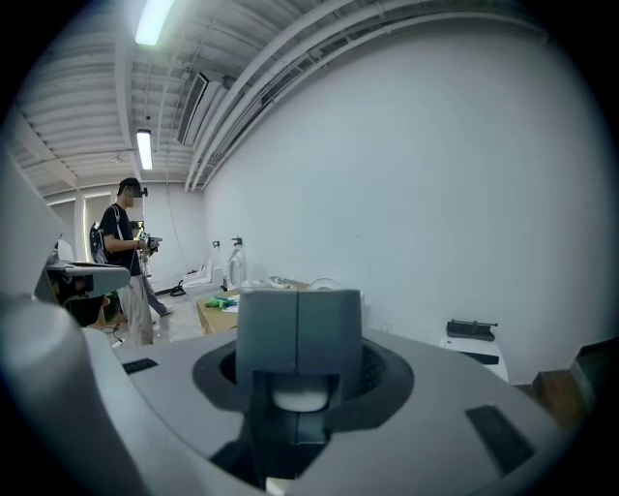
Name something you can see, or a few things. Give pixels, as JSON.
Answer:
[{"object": "handle", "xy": [301, 395]}]

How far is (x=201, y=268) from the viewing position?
9.062 feet

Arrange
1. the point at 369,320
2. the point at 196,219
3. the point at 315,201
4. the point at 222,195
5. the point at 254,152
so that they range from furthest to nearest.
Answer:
the point at 196,219 → the point at 222,195 → the point at 254,152 → the point at 315,201 → the point at 369,320

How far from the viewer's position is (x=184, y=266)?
114.44 inches

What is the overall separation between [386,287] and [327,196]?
737 millimetres

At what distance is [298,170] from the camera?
1.161 m

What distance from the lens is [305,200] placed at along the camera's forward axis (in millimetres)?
1157

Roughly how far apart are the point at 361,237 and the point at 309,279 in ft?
1.855

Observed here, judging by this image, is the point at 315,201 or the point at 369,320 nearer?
the point at 369,320

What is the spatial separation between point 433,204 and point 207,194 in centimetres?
393.2

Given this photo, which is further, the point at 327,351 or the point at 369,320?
the point at 369,320

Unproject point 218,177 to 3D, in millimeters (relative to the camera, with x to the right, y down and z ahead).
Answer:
(-1708, -1384, 2403)

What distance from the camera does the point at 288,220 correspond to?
1310 millimetres

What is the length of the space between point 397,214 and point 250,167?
172.1 centimetres

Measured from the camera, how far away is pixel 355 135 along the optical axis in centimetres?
80.8

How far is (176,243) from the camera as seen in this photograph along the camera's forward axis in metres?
2.783

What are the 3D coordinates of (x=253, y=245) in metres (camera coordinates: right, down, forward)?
(-0.662, -0.050, 1.767)

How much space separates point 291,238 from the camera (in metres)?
1.315
